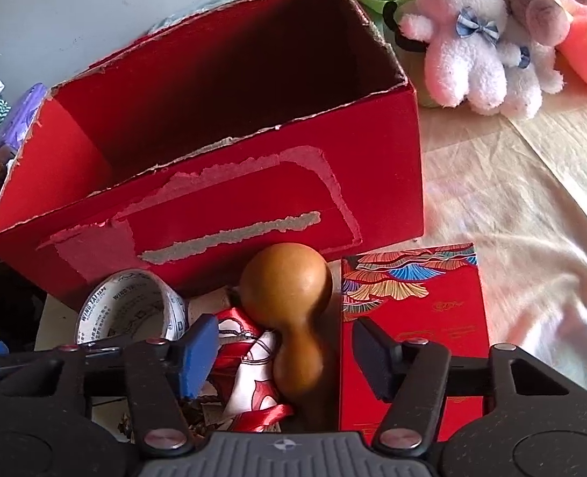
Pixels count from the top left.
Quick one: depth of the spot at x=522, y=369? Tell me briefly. Along the camera's viewing axis, the spot at x=522, y=369 is 0.075 m out.
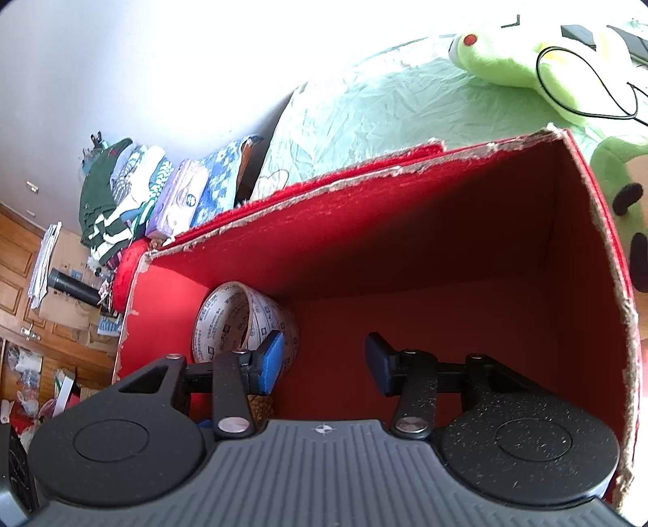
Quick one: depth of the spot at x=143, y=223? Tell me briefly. Along the camera's viewing axis, the spot at x=143, y=223 is 0.597 m out.
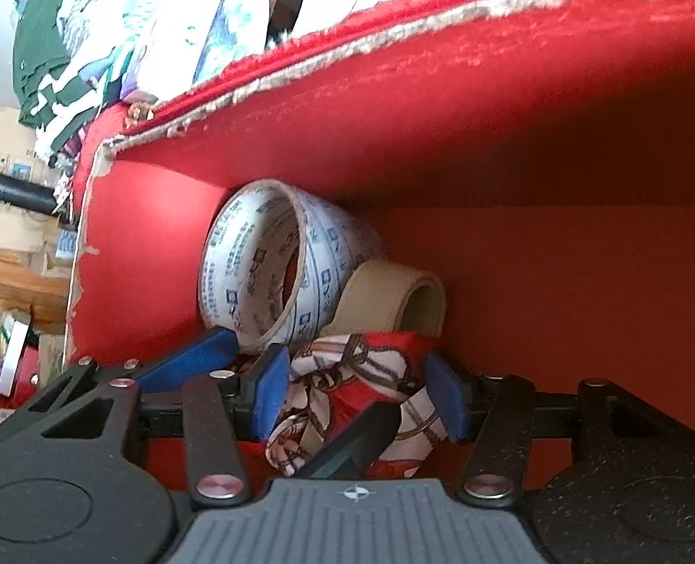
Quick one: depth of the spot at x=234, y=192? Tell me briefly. Along the camera's viewing axis, the spot at x=234, y=192 is 0.248 m out.
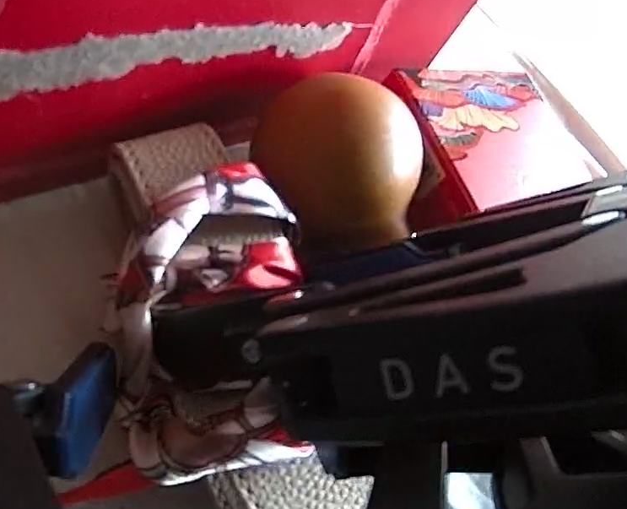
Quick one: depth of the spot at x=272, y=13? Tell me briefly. Along the camera's viewing axis, the spot at x=272, y=13 is 0.168 m out.
